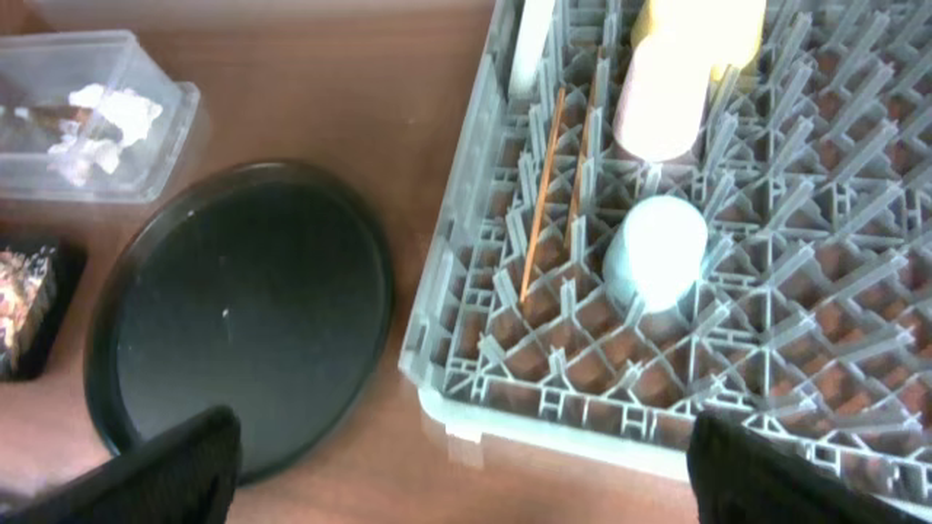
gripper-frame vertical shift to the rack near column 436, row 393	20.1 cm down
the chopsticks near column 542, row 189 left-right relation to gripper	right
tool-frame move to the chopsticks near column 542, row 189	7.7 cm to the right; 5.9 cm down; 38.3 cm forward
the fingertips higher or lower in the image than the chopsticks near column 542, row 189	lower
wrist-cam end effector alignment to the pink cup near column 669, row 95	15.9 cm to the right; 3.7 cm up
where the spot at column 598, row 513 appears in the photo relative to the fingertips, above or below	below
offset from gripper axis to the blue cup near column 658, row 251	13.8 cm to the right; 6.1 cm down
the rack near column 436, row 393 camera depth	40.6 cm
